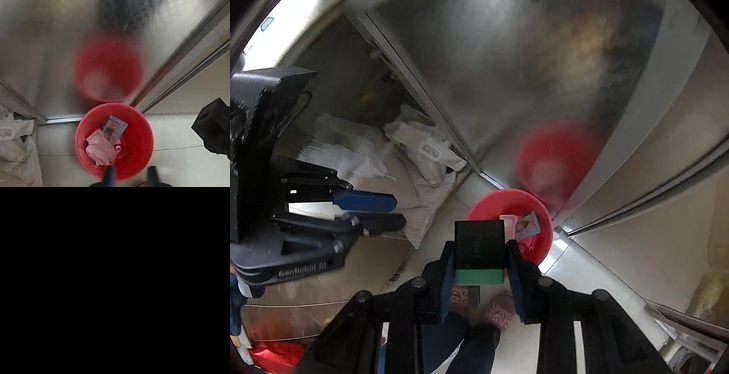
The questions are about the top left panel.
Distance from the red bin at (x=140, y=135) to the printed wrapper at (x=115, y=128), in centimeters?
8.8 cm.

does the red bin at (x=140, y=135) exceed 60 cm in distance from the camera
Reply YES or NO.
NO.

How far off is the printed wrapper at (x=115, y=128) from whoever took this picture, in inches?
19.1 in.

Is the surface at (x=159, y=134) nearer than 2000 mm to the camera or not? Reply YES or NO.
YES.

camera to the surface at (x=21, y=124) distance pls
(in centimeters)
42.0 cm.

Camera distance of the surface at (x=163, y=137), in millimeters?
632 mm.

